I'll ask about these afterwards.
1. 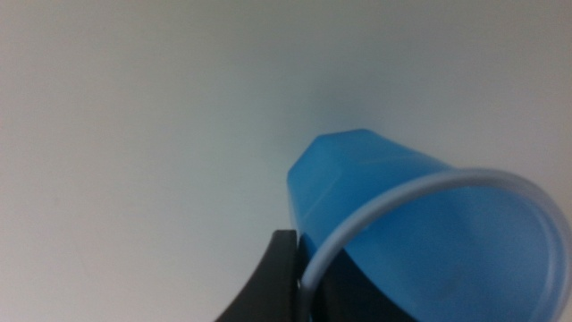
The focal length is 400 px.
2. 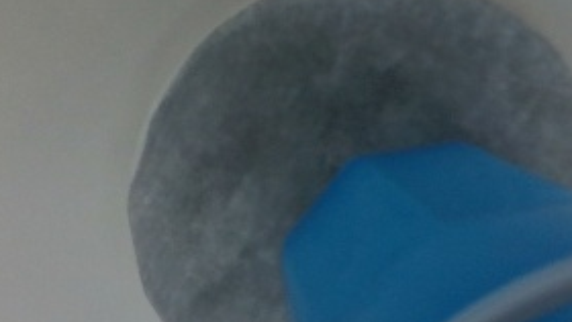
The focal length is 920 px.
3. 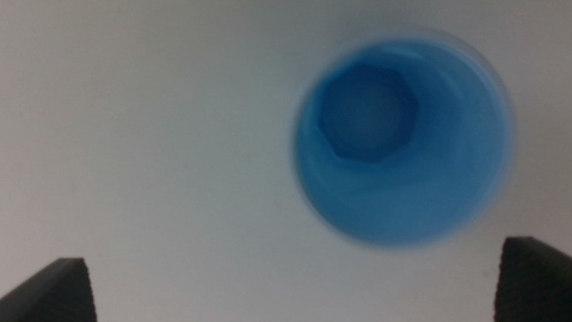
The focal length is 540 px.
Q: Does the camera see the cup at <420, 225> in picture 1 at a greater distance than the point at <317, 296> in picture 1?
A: yes
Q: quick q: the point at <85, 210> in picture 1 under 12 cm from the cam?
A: no
